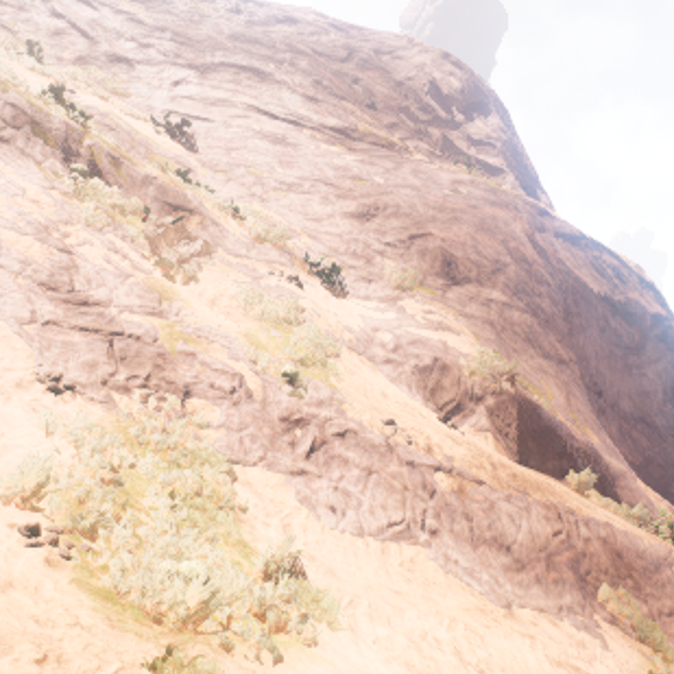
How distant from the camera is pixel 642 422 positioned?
2278cm

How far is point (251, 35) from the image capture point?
29.8 meters

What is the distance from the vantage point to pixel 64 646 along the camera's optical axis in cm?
425

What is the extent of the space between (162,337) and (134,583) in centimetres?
459

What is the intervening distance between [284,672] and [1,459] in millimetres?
2838

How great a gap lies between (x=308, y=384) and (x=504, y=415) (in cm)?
509

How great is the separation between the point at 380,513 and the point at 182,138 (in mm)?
12391

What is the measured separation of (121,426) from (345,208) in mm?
11574

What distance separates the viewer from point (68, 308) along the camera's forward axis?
8.68 m

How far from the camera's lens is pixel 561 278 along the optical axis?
22004mm

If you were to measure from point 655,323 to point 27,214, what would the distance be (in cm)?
2182

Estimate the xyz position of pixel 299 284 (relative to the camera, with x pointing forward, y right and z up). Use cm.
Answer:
(1341, -73, 108)

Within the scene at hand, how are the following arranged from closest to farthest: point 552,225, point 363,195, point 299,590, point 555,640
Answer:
point 299,590, point 555,640, point 363,195, point 552,225

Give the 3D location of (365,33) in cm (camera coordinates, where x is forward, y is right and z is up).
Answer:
(4297, 185, 1983)

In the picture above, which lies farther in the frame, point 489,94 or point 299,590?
point 489,94

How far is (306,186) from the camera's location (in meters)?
18.2

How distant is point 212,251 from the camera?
38.3 feet

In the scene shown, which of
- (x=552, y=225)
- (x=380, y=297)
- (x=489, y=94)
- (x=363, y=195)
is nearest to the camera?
(x=380, y=297)

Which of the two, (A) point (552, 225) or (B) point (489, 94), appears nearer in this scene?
(A) point (552, 225)

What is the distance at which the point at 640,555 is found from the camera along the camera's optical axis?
1167 centimetres

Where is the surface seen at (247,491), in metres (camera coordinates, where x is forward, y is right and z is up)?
(8.11, -1.01, -1.65)

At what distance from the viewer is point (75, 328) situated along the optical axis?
848cm

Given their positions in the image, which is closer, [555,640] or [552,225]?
[555,640]
